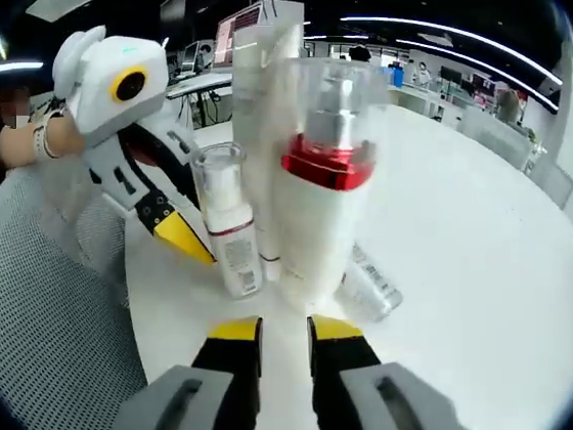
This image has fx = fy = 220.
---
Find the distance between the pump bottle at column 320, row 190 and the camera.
~3.4 in.
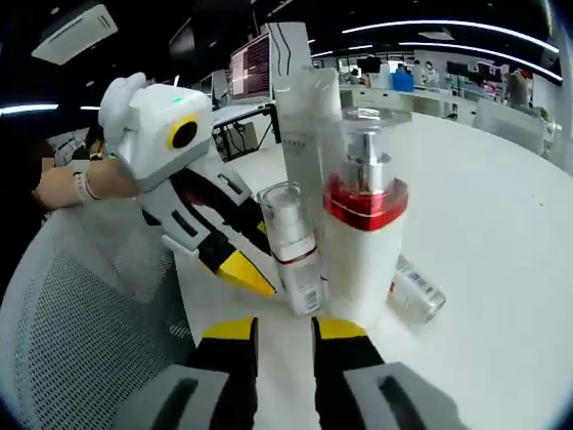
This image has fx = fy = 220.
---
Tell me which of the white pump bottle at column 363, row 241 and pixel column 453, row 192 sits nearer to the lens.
The white pump bottle at column 363, row 241.
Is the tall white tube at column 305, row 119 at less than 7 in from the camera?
Yes.
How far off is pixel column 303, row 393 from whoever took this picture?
~4.8 in.
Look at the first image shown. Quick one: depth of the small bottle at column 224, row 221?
~4.5 in.
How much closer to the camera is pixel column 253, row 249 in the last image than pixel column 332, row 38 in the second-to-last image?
148.5 in.
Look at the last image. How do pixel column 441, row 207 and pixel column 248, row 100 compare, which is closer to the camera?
Pixel column 441, row 207.
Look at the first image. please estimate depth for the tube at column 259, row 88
~3.6 in.
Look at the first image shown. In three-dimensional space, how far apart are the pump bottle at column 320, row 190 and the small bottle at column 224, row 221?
~2.2 in.
